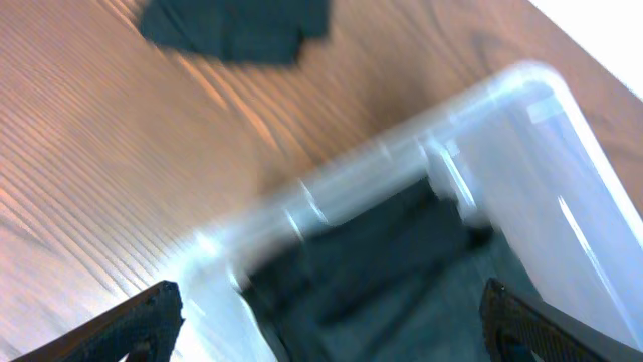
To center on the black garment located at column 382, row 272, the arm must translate right.
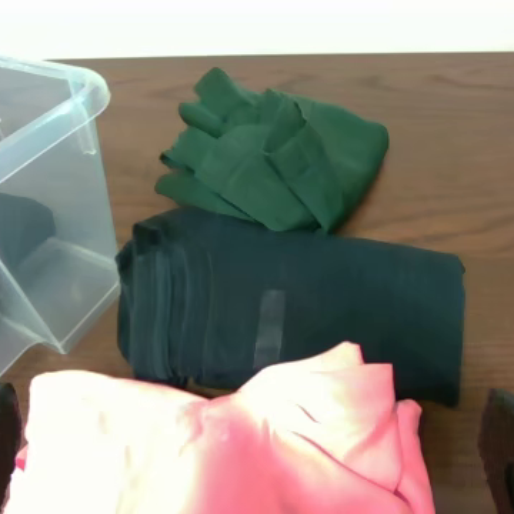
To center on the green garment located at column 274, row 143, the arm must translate right.
